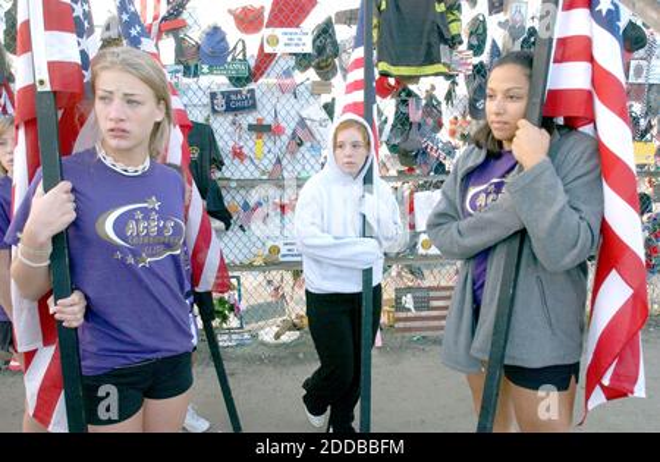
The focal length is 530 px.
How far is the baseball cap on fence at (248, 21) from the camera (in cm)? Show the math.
Edge pixels: (227, 12), (264, 12)
Real size ≈ 32.0 cm
Size in pixels = 264 − 227 = 37 px
Distance = focal length × real size / size in pixels = 530 × 32.0 / 37 = 458.4 cm
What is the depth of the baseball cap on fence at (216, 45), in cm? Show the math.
Edge pixels: (214, 24), (214, 66)
Real size ≈ 35.7 cm
Size in pixels = 66 − 24 = 42 px
Distance = focal length × real size / size in pixels = 530 × 35.7 / 42 = 450.5 cm
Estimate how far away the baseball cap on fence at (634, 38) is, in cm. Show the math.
Edge pixels: (632, 20), (632, 53)
Real size ≈ 28.2 cm
Size in pixels = 53 − 20 = 33 px
Distance = focal length × real size / size in pixels = 530 × 28.2 / 33 = 452.9 cm
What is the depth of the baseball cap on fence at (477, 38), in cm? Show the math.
Edge pixels: (478, 13), (476, 57)
Real size ≈ 38.6 cm
Size in pixels = √((478 − 476)² + (57 − 13)²) = 44 px
Distance = focal length × real size / size in pixels = 530 × 38.6 / 44 = 465.0 cm
